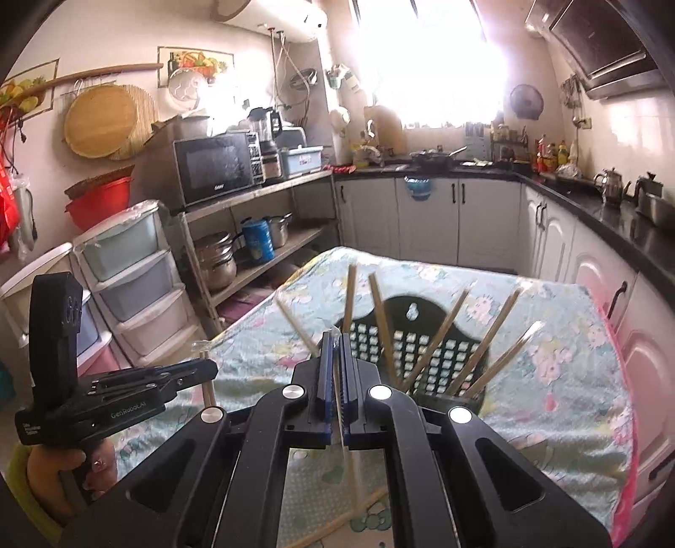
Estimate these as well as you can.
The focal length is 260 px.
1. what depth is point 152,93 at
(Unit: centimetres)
78.4 centimetres from the camera.
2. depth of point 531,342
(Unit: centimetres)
Estimated at 34.2 centimetres.
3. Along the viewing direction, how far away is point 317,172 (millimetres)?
It's roughly 1619 millimetres from the lens.
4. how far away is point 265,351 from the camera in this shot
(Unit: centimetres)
Depth: 44.0 centimetres.
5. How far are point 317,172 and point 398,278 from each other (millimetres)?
About 1260 millimetres, straight-line.
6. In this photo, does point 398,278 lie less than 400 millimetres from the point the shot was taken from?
no
